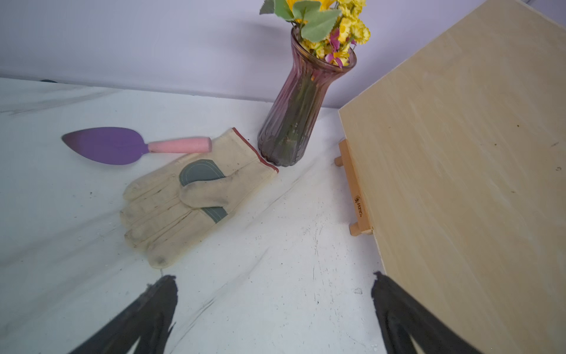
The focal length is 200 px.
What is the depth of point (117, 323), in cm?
6.4
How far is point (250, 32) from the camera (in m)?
0.398
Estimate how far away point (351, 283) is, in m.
0.333
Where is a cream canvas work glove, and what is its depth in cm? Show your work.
Pixel: (189, 196)
Edge pixels: (128, 243), (248, 143)
Apparent size = √((248 − 128)² + (243 − 143)²) = 156 px
Actual size ≈ 24.4 cm
Depth = focal length × actual size / apparent size = 200 × 24.4 / 156 = 31.3 cm
